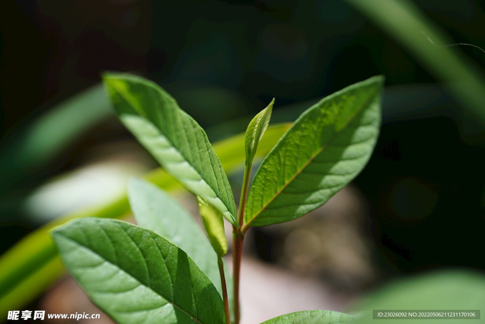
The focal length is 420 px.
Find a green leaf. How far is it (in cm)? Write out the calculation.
Location: (172, 139)
Edges: (112, 73), (237, 225)
Apparent size = sqrt((237 - 112)^2 + (225 - 73)^2) = 197 px
Actual size: about 4.9 cm
Depth = focal length * actual size / apparent size = 420 * 4.9 / 197 = 10.4 cm
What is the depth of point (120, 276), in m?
0.10
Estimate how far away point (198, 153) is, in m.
0.11
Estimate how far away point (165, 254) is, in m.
0.11
